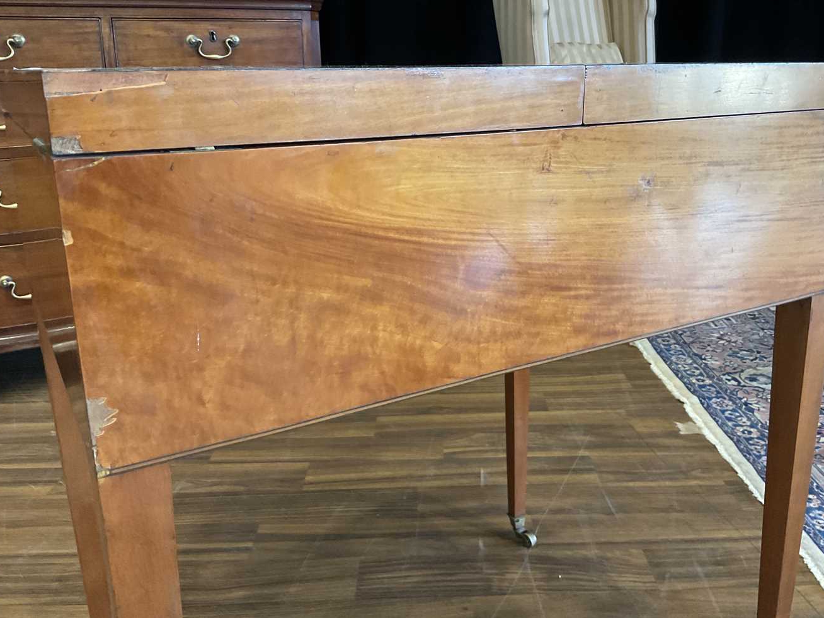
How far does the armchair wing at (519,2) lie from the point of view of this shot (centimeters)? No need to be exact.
382
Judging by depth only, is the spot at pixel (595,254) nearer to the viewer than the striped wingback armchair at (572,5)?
yes
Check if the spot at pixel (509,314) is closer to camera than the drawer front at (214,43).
yes
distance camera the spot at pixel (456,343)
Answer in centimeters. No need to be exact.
181
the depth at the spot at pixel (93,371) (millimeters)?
1644
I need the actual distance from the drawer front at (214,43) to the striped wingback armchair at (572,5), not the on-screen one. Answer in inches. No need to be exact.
59
